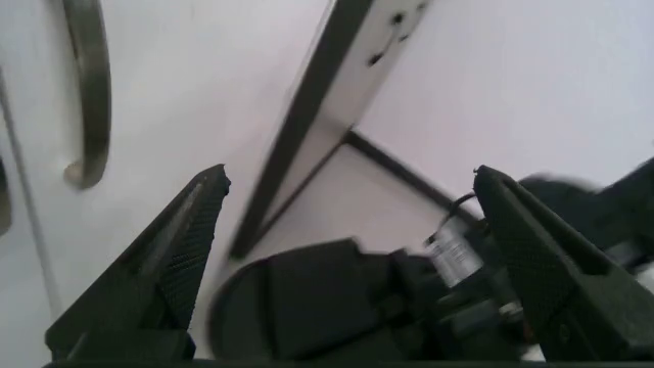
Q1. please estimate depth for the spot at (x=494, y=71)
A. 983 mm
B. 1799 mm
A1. A

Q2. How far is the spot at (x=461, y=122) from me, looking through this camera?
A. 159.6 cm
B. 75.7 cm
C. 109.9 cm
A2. C

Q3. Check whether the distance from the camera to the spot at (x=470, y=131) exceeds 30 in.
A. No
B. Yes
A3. B

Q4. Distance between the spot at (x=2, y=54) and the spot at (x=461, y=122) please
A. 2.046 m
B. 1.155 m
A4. B

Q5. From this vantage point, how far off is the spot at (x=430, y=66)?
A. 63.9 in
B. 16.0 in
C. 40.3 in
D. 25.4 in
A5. C

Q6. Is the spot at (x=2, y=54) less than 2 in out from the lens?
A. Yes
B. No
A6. B

